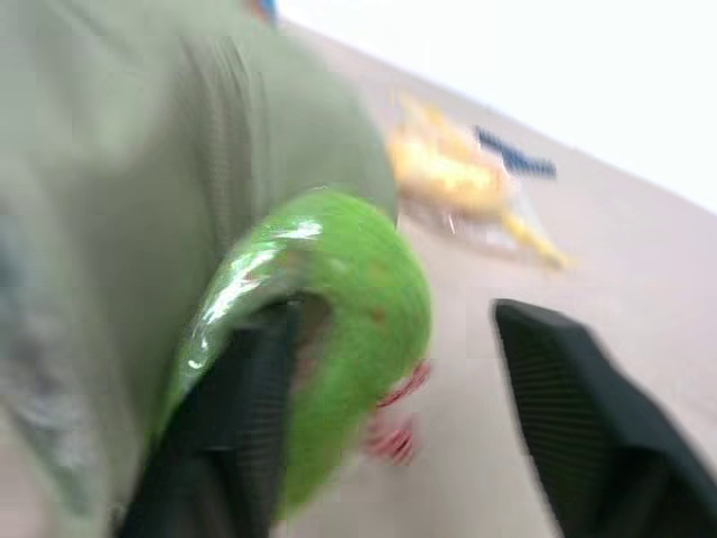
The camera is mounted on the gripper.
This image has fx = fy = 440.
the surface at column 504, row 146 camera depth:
52.3 centimeters
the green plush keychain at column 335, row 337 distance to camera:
9.6 centimeters
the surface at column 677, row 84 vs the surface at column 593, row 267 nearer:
the surface at column 593, row 267
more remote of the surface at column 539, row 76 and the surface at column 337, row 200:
the surface at column 539, row 76
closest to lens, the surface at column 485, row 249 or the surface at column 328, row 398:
the surface at column 328, row 398
